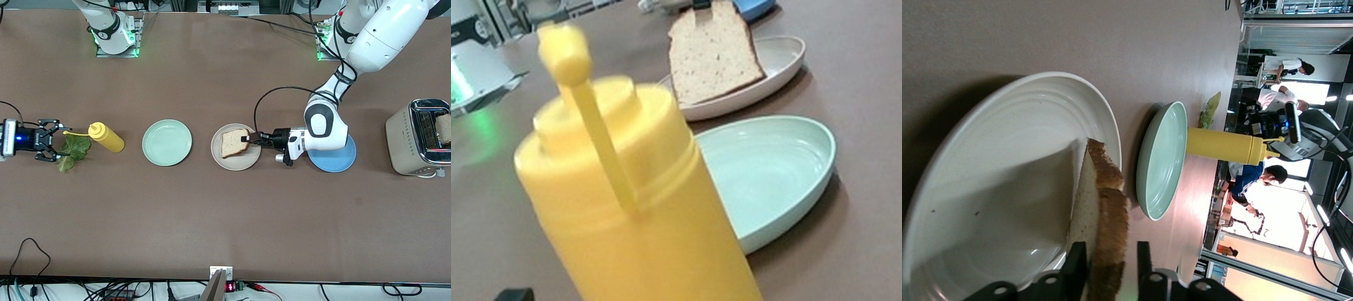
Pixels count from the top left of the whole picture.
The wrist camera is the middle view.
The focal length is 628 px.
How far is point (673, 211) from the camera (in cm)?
21.3
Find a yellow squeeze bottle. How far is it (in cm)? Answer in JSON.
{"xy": [661, 282], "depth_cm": 21.9}
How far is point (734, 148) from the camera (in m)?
0.553
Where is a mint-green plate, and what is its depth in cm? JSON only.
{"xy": [770, 167], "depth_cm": 50.2}
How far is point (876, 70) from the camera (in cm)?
65.0
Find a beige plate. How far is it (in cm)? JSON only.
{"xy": [779, 73], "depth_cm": 67.0}
